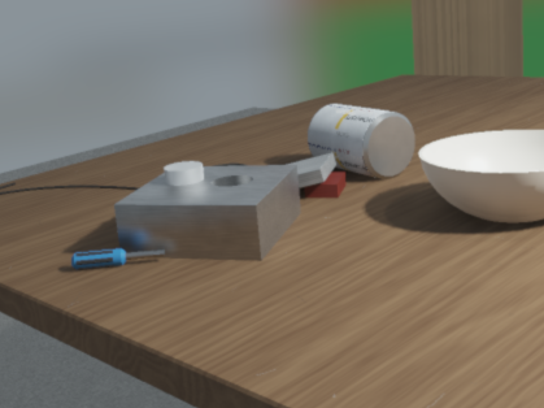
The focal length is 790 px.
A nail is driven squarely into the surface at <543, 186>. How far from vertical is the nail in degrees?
71
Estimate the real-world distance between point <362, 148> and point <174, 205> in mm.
260
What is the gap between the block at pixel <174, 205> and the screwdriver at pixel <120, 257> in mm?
4
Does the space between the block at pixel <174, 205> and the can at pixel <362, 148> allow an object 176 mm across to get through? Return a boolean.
false
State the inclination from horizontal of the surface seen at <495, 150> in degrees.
68
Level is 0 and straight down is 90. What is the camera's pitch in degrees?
16
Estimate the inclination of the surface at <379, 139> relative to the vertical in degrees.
0
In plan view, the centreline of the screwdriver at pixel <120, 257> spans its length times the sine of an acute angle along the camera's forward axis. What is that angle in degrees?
4
